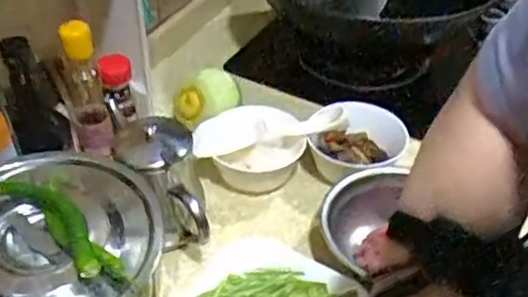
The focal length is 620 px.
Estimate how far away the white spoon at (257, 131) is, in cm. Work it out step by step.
Edges: (192, 144), (343, 109)
Real size across the view ≈ 19.2 cm
Size in pixels = √((343 − 192)² + (144 − 109)²) = 155 px
Distance from the camera = focal length × real size / size in pixels = 620 × 19.2 / 155 = 76.8 cm
